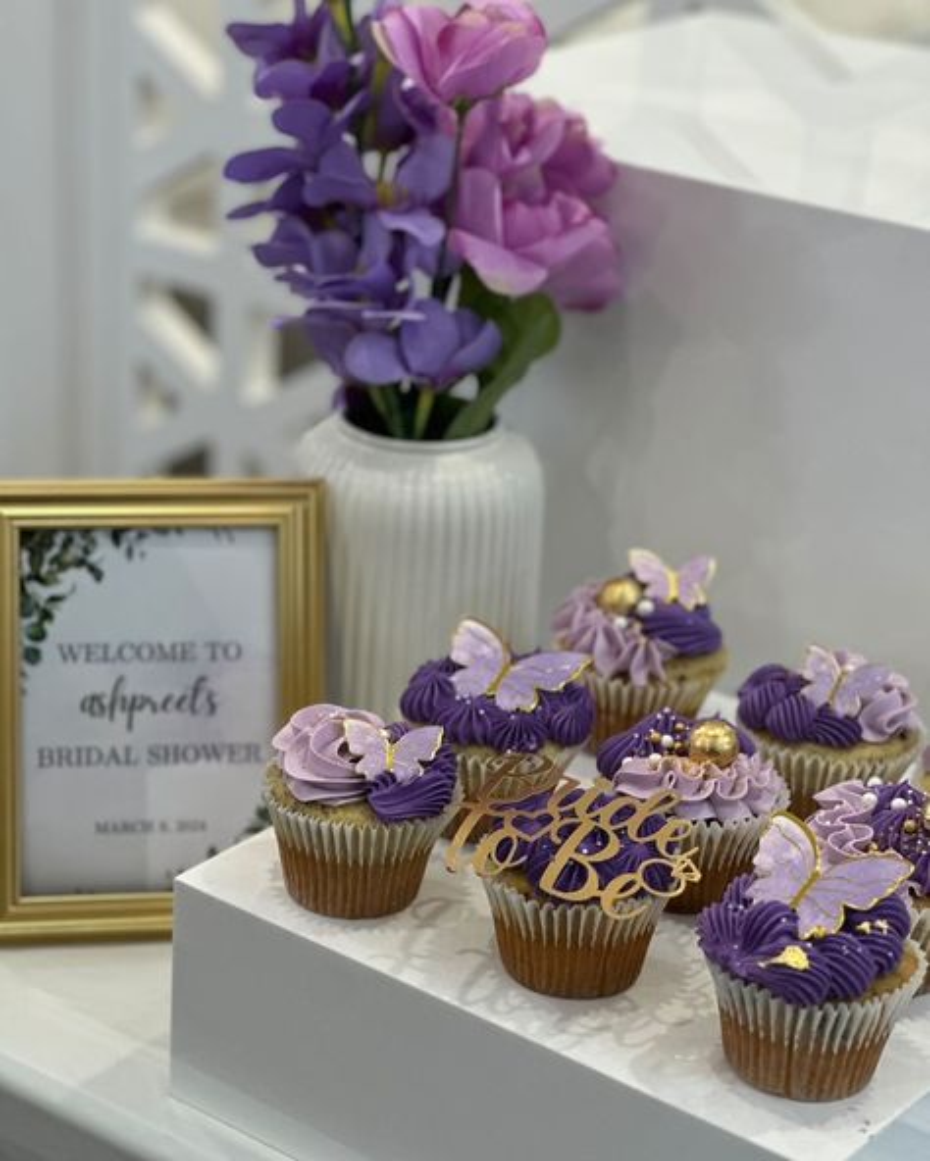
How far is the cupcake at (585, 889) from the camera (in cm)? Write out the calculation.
Edges: (475, 873), (698, 873)
Physical size ~ 8.2 cm
Size in pixels = 698 - 475 = 223 px
Focal length ~ 3360 px
Distance = focal length * physical size / size in pixels = 3360 * 8.2 / 223 = 123.6 cm
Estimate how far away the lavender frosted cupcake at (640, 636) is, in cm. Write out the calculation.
Edges: (630, 550), (628, 728)
Physical size ~ 7.6 cm
Size in pixels = sqrt((630 - 628)**2 + (728 - 550)**2) = 178 px
Distance = focal length * physical size / size in pixels = 3360 * 7.6 / 178 = 143.5 cm
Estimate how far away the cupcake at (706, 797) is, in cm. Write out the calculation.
Edges: (639, 721), (724, 891)
Physical size ~ 7.3 cm
Size in pixels = sqrt((724 - 639)**2 + (891 - 721)**2) = 190 px
Distance = focal length * physical size / size in pixels = 3360 * 7.3 / 190 = 129.1 cm
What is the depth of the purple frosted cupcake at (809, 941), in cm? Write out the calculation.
Edges: (791, 815), (793, 1101)
Physical size ~ 10.1 cm
Size in pixels = sqrt((793 - 791)**2 + (1101 - 815)**2) = 286 px
Distance = focal length * physical size / size in pixels = 3360 * 10.1 / 286 = 118.7 cm
